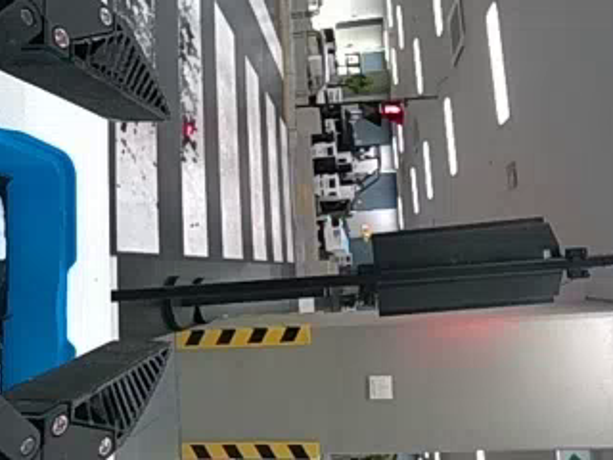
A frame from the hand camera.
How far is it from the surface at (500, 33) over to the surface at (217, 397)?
4.17 m.
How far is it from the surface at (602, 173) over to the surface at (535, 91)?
1.17 m.
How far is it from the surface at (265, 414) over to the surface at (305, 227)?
4.91 m.
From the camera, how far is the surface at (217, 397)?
2.40 m.
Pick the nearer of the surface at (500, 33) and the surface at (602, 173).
The surface at (602, 173).
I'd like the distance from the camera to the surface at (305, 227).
7.12 m.
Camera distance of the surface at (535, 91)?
3.43 m.
